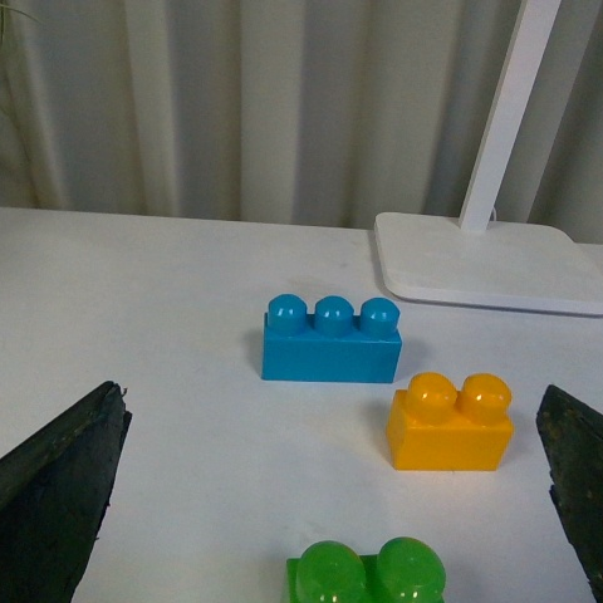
In the direction the gripper is pointing, how far off is the yellow block at <444, 427>? Write numbers in words.
Thirteen centimetres.
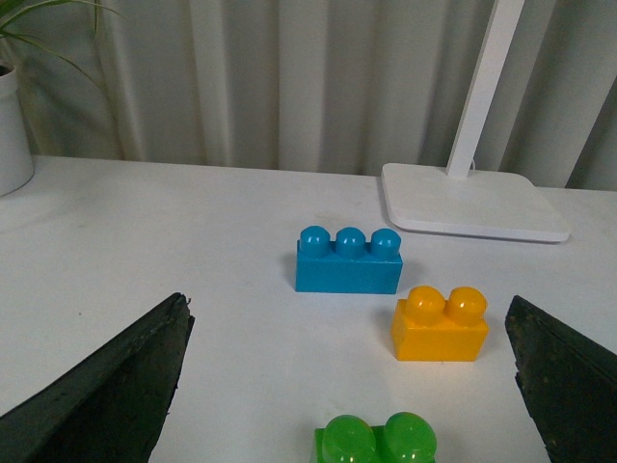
In the direction the gripper is pointing, how far off is the yellow block at <436, 328>? Write numbers in words.
Thirteen centimetres.
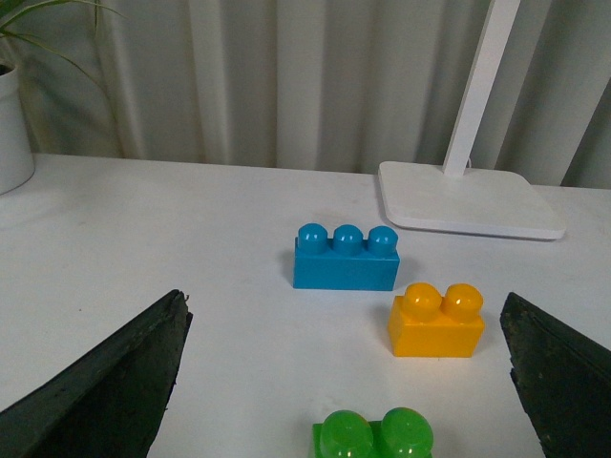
In the direction the gripper is pointing, how far off is the green block at <404, 433>? Write numbers in words.
Four centimetres.
